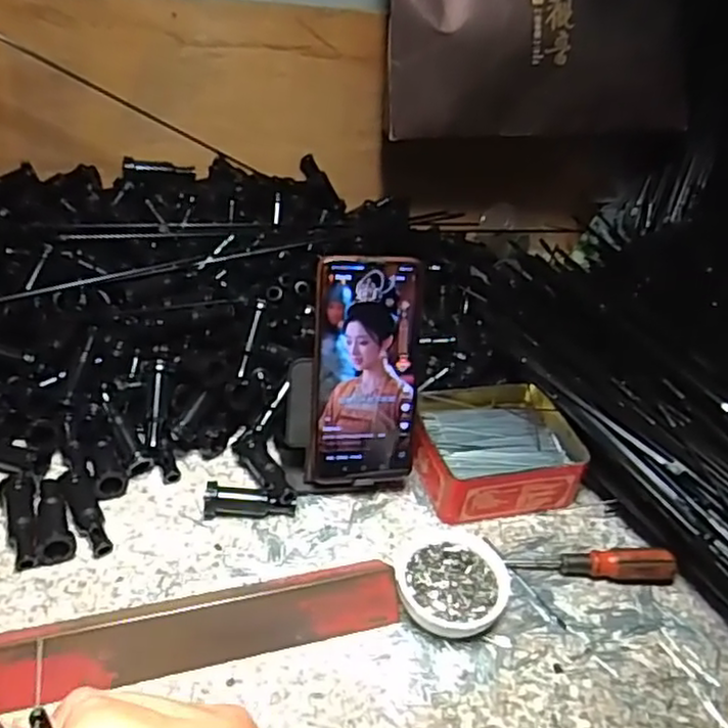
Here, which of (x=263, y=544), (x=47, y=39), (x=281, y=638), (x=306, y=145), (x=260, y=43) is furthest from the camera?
(x=306, y=145)

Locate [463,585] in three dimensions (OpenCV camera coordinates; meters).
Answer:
(0.067, 0.149, 0.470)

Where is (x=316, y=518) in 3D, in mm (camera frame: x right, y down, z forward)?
(-35, 115, 518)

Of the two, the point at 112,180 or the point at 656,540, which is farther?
the point at 112,180

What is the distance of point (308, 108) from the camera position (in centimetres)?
69.0

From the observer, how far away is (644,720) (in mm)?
427

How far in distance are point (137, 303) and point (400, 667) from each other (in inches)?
13.85

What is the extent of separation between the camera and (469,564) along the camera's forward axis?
0.48 metres

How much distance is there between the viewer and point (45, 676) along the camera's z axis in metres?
0.38

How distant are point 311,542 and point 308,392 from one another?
0.355 feet

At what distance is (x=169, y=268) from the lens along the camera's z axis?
60.6 centimetres

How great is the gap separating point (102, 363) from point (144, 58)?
0.28 metres

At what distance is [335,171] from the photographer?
2.393 ft

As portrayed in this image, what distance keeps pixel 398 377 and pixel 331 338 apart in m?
0.06

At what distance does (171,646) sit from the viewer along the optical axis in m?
0.41

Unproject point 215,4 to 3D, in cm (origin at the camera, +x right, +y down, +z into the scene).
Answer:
(-13.2, -31.9, 61.9)

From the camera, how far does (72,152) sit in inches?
25.90

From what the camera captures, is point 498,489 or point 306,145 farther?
point 306,145

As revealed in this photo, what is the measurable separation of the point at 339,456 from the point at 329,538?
60 mm

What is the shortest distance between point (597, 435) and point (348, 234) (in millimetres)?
303

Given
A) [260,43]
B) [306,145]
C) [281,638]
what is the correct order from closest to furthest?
[281,638]
[260,43]
[306,145]

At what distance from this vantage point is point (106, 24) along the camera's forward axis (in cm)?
59.8
